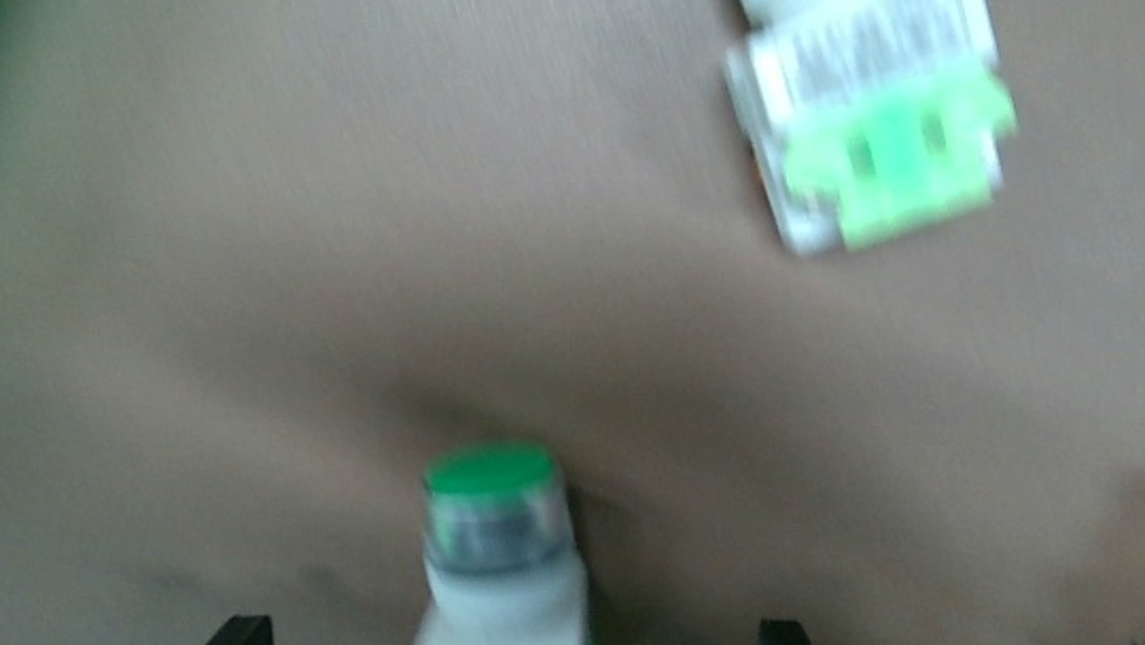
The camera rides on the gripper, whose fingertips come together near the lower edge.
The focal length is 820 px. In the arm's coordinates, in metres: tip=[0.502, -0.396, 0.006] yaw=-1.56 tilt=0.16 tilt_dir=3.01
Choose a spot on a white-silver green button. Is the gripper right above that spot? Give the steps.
White-silver green button: at (501, 626)
Spot straight below the gripper: (519, 638)
Error right in the image ≈ -0.002 m
Error up in the image ≈ 0.012 m
Image right, in the arm's axes = (cos(yaw), sin(yaw)) = (cos(-1.56), sin(-1.56)) = (0.011, -1.000)
Image up, in the arm's axes = (-sin(yaw), cos(yaw)) = (1.000, 0.011)
Move = error right * image right + error up * image up = -0.002 * (0.011, -1.000) + 0.012 * (1.000, 0.011) = (0.012, 0.002) m
Goal = tip + move = (0.502, -0.396) + (0.012, 0.002) = (0.514, -0.394) m
Length of the move = sqrt(0.012^2 + 0.002^2) = 0.012 m
Lined up (within 0.02 m)? 0.012 < 0.02, so yes
